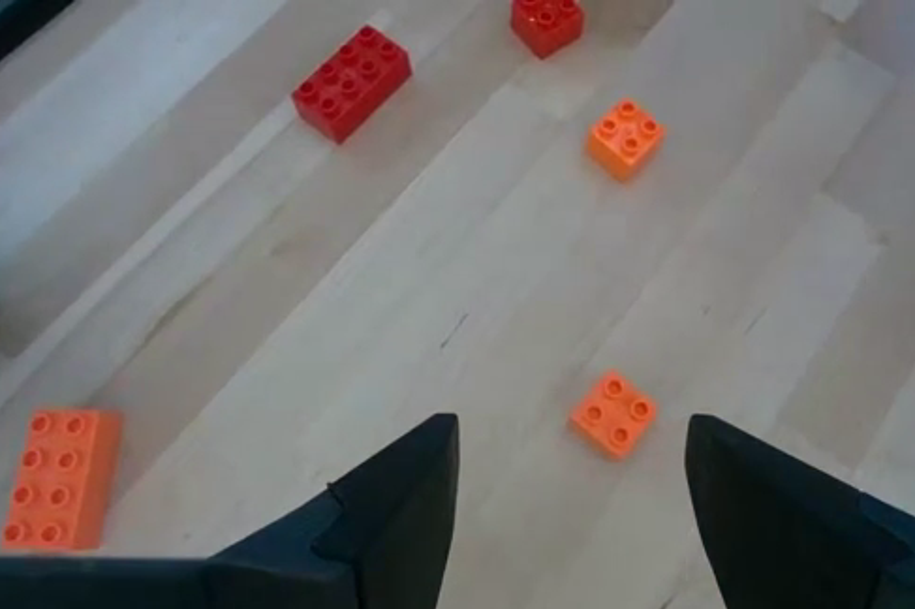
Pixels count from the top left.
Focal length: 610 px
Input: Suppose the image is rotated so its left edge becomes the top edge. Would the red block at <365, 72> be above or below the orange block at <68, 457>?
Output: below
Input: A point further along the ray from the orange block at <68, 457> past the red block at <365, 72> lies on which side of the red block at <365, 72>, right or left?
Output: right
